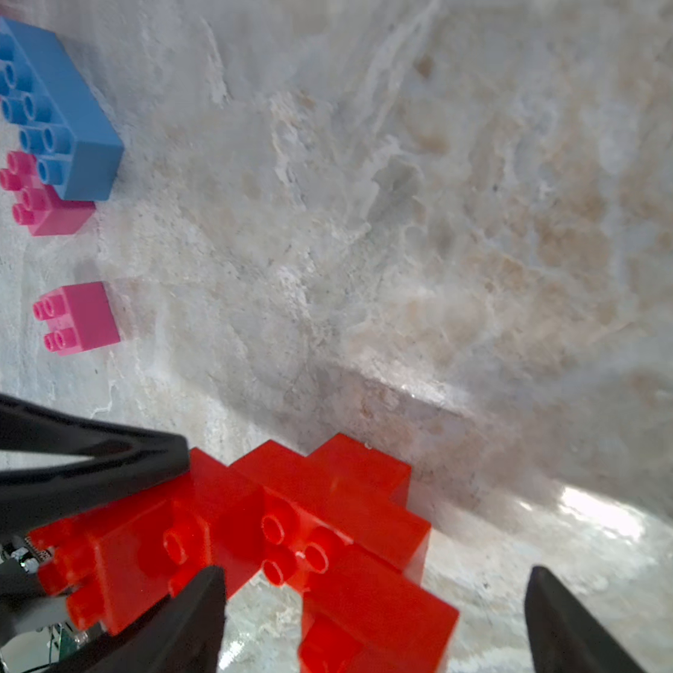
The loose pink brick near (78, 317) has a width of 0.032 m.
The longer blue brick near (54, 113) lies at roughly 0.165 m from the camera.
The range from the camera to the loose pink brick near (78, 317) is 0.205 m.
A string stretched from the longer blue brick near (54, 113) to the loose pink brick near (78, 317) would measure 0.086 m.
